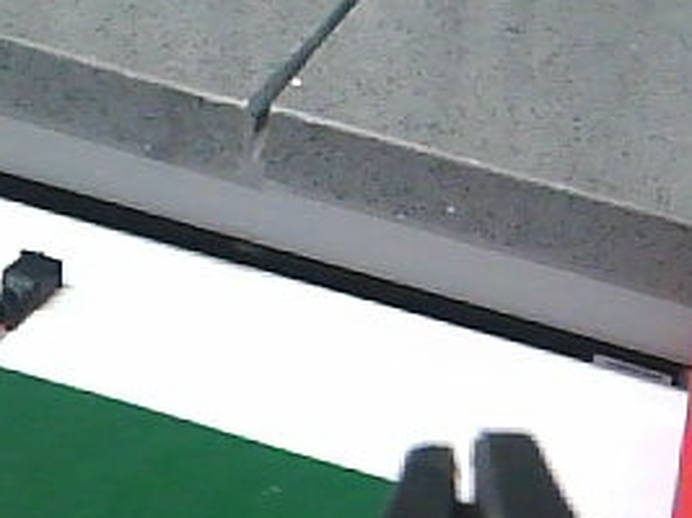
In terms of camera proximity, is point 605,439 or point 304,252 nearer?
point 605,439

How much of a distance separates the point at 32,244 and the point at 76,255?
0.070 feet

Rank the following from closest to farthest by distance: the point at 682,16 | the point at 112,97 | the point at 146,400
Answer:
the point at 146,400 < the point at 112,97 < the point at 682,16

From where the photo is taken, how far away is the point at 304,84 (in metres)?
0.59

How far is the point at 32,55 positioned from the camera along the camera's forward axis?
1.945ft

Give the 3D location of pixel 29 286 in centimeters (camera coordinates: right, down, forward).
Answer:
(-14.1, 1.2, 59.1)

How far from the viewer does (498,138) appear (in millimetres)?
577

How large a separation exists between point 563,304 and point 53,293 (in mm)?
235

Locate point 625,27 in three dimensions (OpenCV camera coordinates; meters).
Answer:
(0.156, -0.129, 0.697)

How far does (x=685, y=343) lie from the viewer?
0.58 meters

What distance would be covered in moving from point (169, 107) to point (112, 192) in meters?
0.07

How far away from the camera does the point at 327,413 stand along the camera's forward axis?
560 millimetres

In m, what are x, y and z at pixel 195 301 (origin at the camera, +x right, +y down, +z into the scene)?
(-0.070, 0.020, 0.611)

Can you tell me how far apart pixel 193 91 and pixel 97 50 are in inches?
2.08

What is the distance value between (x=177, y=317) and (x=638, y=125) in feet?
0.77

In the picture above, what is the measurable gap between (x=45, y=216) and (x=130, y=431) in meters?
0.24

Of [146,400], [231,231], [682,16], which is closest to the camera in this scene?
[146,400]

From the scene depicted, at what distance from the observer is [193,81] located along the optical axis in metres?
0.58

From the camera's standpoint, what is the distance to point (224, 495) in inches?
16.61

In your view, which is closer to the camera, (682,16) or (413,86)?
(413,86)

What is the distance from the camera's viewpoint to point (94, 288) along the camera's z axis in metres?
0.61

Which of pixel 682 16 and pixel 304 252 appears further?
pixel 682 16

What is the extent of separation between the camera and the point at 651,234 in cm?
54.7
